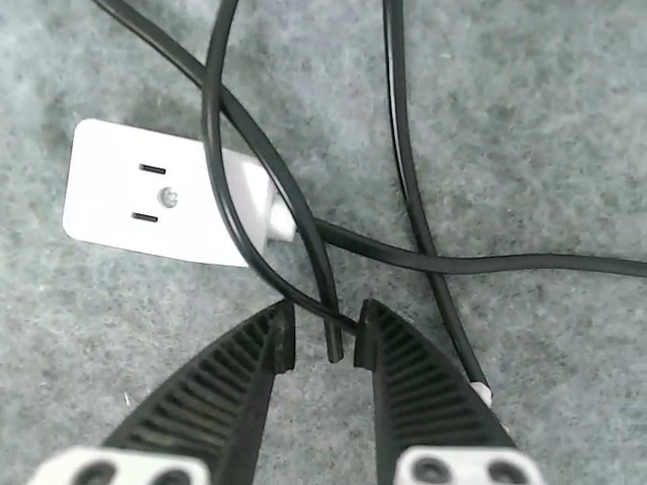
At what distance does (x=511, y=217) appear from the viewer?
14.0cm

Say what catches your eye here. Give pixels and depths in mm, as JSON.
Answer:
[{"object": "socket", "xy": [152, 196], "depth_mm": 112}]

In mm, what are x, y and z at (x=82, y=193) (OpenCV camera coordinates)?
(-61, -12, 111)

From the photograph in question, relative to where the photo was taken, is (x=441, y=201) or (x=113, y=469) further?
(x=441, y=201)

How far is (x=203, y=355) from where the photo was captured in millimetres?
102

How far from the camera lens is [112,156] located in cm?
11.0

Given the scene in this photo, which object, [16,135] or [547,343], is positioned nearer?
[16,135]

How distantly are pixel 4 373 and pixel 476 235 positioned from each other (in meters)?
0.15

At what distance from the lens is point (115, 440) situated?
3.08 inches

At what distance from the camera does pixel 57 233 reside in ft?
0.43

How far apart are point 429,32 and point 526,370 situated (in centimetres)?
10.9

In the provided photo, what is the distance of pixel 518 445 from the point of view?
0.503ft

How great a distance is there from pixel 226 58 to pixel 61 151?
0.05 m

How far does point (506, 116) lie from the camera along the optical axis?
0.441 feet

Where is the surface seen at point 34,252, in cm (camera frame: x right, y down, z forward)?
(-8.5, 0.3, 13.1)

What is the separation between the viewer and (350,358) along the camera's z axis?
14.3 centimetres

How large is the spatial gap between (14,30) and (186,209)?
0.226ft

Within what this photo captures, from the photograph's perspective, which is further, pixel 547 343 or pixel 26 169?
pixel 547 343
